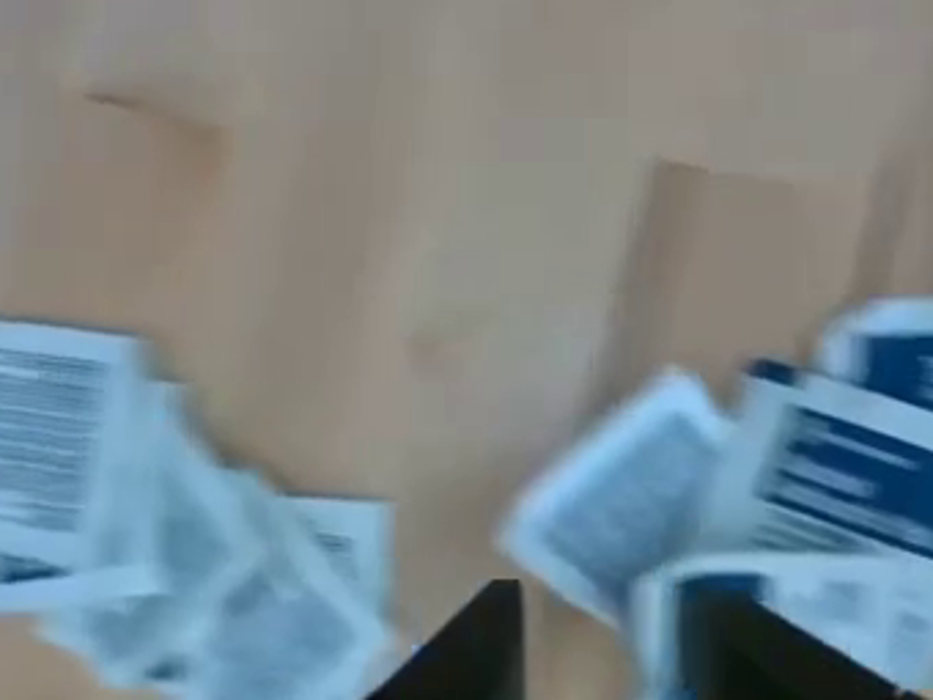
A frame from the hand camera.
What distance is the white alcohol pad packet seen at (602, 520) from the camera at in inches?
6.7 in
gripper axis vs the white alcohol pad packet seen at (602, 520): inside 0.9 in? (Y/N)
Y
